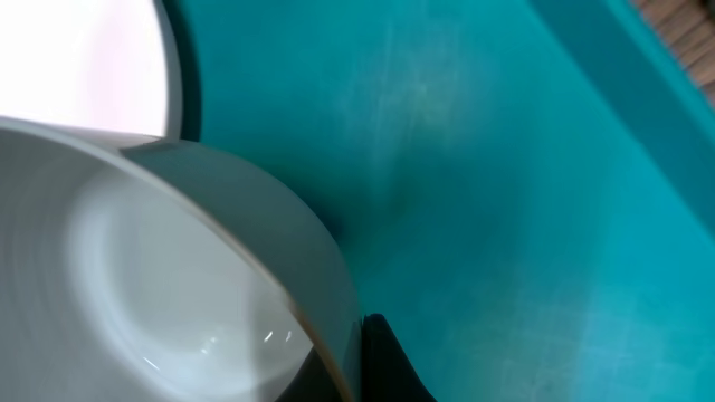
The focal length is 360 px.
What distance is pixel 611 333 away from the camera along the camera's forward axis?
0.135 meters

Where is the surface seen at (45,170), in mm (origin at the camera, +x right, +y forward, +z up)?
(-88, 100, 9)

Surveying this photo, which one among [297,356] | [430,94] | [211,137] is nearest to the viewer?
[297,356]

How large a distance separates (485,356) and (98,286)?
15.0 centimetres

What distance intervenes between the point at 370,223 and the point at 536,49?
8.9 centimetres

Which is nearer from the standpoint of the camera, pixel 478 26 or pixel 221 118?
pixel 478 26

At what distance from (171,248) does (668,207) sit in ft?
0.568

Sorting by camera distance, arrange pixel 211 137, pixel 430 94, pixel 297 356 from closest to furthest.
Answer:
pixel 297 356
pixel 430 94
pixel 211 137

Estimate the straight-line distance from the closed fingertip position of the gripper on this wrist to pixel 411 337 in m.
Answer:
0.064

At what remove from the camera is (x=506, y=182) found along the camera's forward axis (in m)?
0.136

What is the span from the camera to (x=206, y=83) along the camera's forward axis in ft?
0.516

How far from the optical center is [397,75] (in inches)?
5.51

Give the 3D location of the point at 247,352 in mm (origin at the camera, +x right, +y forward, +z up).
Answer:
(-38, 122, -51)

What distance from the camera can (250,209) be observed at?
83 millimetres

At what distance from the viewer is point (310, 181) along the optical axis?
0.500ft

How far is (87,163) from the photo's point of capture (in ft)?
0.344

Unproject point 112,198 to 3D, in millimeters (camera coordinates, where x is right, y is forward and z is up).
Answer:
(-81, 119, 1)

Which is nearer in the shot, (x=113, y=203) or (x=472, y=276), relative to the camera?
(x=113, y=203)

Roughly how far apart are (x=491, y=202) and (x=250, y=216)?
0.094 metres

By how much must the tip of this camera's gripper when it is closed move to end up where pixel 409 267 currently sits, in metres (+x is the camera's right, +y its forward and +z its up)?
(0.022, 0.053, 0.007)

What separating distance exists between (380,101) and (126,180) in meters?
0.093

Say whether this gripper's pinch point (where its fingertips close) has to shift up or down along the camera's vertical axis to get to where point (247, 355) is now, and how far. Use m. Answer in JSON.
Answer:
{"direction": "down", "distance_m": 0.018}

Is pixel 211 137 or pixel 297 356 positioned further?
pixel 211 137

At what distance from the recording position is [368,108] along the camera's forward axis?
0.472ft

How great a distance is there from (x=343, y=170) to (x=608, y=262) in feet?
0.346

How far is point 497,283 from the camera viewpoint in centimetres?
14.1

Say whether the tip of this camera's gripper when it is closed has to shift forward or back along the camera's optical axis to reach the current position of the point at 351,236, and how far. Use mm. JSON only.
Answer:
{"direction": "forward", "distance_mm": 56}
